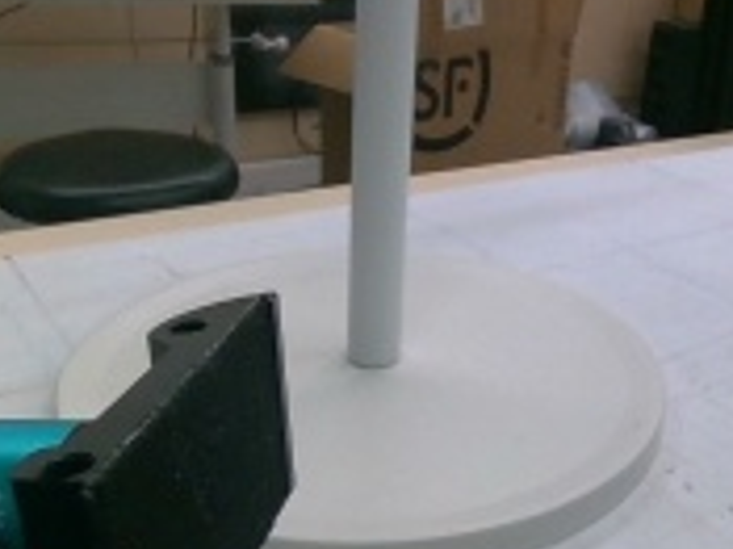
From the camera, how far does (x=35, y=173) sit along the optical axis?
49.44 inches

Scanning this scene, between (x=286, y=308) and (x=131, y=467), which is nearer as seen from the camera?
(x=131, y=467)

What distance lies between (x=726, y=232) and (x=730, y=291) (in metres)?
0.092

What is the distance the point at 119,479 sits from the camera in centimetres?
7.1

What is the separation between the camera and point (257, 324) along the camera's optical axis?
0.098m

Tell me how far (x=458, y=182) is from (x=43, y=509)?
21.58 inches

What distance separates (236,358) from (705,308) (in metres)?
0.346

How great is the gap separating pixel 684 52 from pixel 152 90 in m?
1.916

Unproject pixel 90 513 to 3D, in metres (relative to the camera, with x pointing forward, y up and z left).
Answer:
(0.068, -0.017, 0.019)

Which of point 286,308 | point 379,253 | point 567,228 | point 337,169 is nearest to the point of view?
point 379,253

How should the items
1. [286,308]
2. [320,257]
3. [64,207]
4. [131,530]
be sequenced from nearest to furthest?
[131,530] → [286,308] → [320,257] → [64,207]

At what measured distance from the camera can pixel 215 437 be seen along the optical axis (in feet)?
0.286

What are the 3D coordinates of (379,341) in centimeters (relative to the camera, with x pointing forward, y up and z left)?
(31.8, -2.3, -0.6)

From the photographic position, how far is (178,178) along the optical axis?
125.8 cm

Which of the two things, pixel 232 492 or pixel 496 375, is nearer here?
pixel 232 492

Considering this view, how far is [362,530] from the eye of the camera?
240 mm

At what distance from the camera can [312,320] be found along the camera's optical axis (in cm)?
35.6

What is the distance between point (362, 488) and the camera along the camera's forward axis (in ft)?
0.845

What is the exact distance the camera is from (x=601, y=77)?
327.2 cm

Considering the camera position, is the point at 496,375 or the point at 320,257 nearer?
the point at 496,375

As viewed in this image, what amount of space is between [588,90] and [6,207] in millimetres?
1840

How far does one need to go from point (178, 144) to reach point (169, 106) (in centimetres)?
69.3

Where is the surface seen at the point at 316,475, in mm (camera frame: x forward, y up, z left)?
(264, -57, 13)
